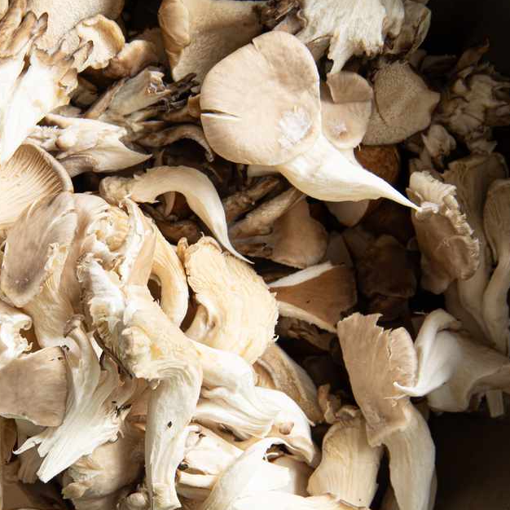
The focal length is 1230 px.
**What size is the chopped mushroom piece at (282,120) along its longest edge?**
6.8 cm

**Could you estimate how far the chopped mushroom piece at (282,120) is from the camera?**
34.9 cm

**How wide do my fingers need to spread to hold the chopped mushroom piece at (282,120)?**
3.3 cm

